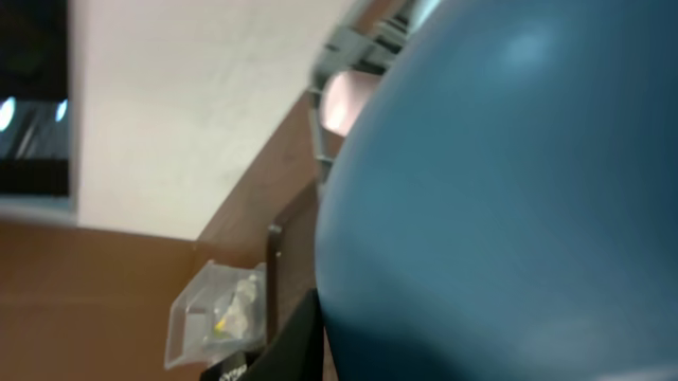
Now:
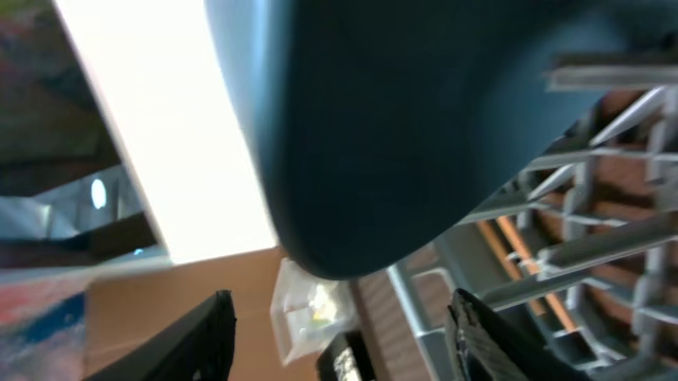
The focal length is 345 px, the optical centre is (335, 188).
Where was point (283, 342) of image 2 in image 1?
[172, 344]
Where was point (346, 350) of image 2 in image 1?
[239, 369]
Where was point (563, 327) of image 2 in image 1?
out of view
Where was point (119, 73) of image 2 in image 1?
[113, 17]
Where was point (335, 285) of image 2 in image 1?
[252, 300]
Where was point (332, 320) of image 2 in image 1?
[237, 336]
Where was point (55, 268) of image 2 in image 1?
out of view
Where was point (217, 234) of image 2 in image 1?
[140, 209]
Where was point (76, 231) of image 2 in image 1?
out of view
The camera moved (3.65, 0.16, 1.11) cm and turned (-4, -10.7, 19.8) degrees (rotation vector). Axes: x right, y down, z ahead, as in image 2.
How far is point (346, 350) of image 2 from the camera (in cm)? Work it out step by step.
Match in image 1: (239, 369)
Lens distortion: small
With the camera's turn undone = (239, 369) rotated by (4, 10.7, -19.8) degrees = (365, 347)
Shift in x = 365 − 346 = 19 px
Pixels from centre = 365 − 335 = 30 px
Depth = (focal length × move right − pixels from centre × move ahead) / shift = (345 × 3.65 − 30 × 1.11) / 19 = (1259.25 − 33.3) / 19 = 1225.95 / 19 = 64.5 cm
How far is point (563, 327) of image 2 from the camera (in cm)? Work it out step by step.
Match in image 1: out of view, so can't triangulate
Depth by eye ≈ 21.8 cm
